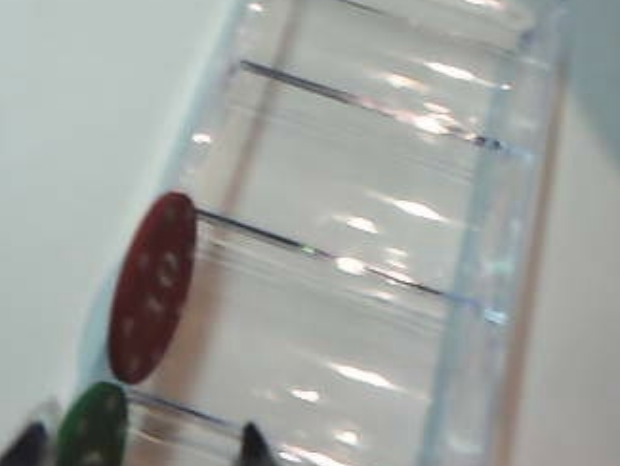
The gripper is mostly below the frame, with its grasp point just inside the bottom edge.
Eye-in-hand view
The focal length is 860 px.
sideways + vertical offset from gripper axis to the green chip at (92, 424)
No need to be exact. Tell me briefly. It's 14 mm to the left and 41 mm down.
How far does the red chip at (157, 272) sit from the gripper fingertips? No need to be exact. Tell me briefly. Looks like 72 mm.
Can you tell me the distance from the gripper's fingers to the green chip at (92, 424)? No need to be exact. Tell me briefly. 60 mm from the fingertips.
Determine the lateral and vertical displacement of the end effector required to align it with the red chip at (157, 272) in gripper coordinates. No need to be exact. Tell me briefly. You'd move 5 mm to the left and 29 mm down.
